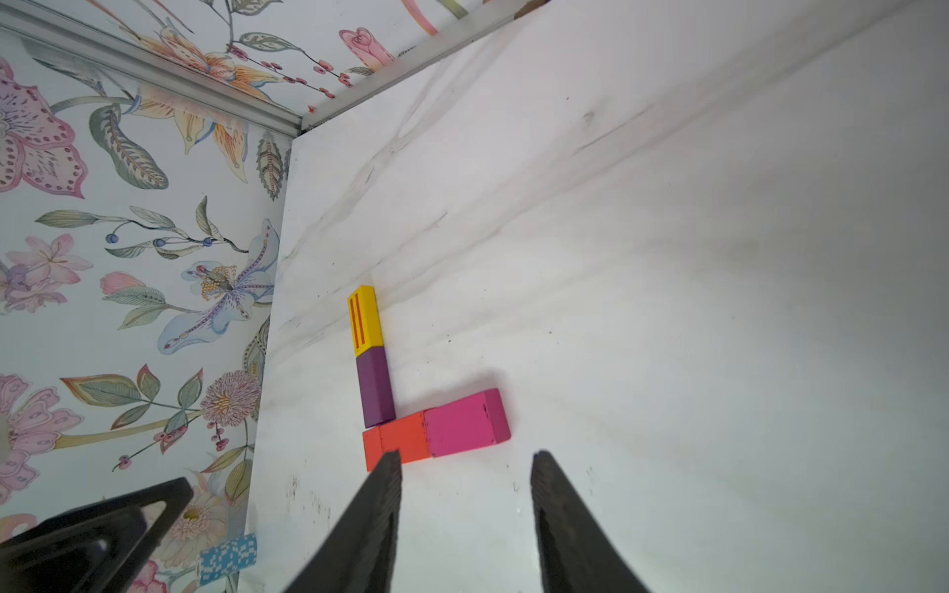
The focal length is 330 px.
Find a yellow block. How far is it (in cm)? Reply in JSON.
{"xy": [364, 312], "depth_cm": 30.2}
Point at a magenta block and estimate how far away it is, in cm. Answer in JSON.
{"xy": [466, 425], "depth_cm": 20.5}
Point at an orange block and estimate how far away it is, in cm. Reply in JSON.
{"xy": [400, 435], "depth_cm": 24.9}
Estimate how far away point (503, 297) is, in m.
0.212
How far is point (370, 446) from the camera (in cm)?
27.4
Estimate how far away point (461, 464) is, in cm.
22.4
